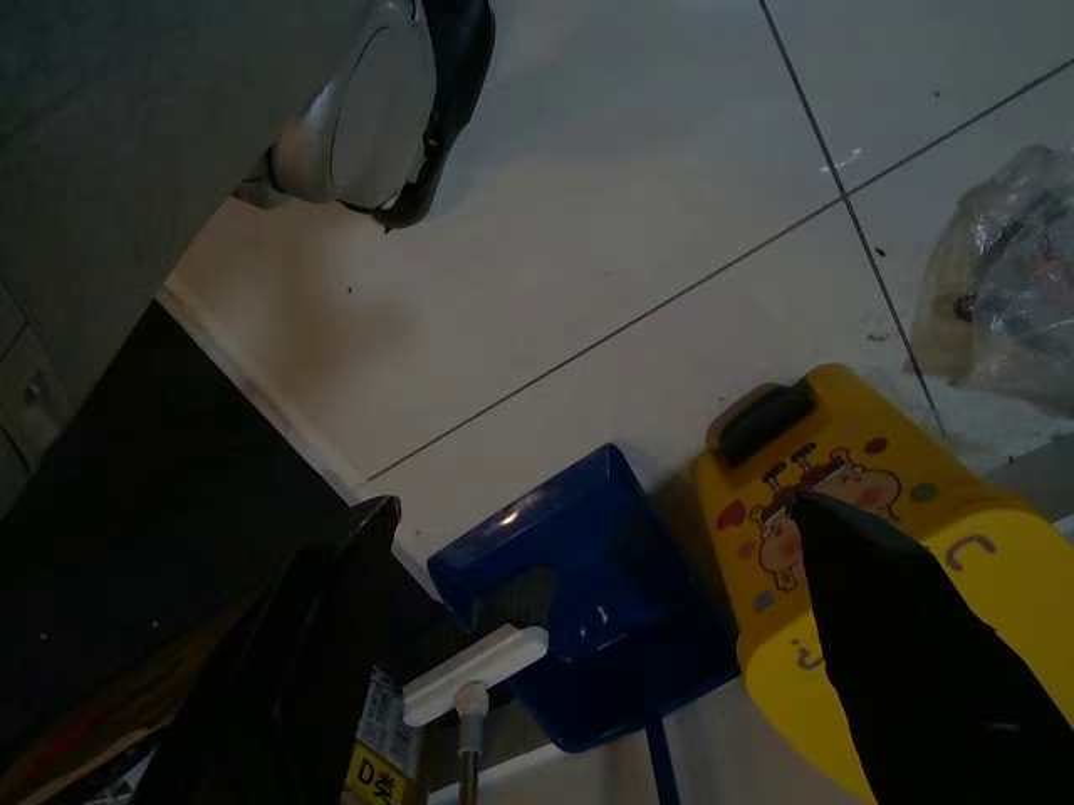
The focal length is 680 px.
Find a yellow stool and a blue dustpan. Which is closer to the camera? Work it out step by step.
Yellow stool: at (994, 591), depth ~ 43.4 cm
Blue dustpan: at (579, 587), depth ~ 79.2 cm
Compare the depths: 43.4 < 79.2
Closer to the camera: yellow stool
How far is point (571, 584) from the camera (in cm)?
79.1
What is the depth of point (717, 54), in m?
0.570
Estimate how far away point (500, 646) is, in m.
0.721
